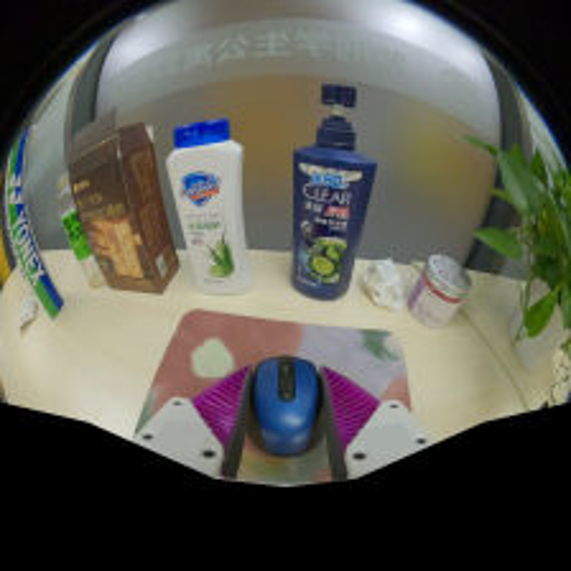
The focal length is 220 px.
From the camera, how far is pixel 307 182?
0.602 feet

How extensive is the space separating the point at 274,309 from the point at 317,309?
5.1cm

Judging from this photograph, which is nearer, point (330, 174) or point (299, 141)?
point (330, 174)

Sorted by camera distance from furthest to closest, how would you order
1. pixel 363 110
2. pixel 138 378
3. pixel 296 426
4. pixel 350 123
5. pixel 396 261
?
1. pixel 396 261
2. pixel 363 110
3. pixel 138 378
4. pixel 350 123
5. pixel 296 426

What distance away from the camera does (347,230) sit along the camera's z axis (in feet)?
0.663

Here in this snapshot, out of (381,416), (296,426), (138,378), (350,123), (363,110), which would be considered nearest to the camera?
(381,416)

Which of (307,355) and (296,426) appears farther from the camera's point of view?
(307,355)

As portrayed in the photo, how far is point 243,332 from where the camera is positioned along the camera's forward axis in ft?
0.760

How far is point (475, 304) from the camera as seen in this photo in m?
0.265

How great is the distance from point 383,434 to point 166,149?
1.600ft

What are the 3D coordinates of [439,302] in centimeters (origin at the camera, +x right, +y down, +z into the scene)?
(17.6, 2.0, 21.1)

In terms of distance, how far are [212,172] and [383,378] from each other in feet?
0.832

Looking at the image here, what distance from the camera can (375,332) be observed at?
232 millimetres

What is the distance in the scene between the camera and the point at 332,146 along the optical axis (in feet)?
0.536

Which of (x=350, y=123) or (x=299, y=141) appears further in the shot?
(x=299, y=141)

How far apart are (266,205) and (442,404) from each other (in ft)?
1.347

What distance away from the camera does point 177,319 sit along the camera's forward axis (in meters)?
0.245

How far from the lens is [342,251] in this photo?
0.714 ft

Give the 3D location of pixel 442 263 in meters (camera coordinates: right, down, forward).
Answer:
(0.191, -0.026, 0.223)

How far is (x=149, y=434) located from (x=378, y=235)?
17.98 inches

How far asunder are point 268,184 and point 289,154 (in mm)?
68

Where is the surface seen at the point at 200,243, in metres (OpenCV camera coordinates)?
(-0.093, -0.045, 0.226)

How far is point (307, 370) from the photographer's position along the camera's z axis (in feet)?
0.460
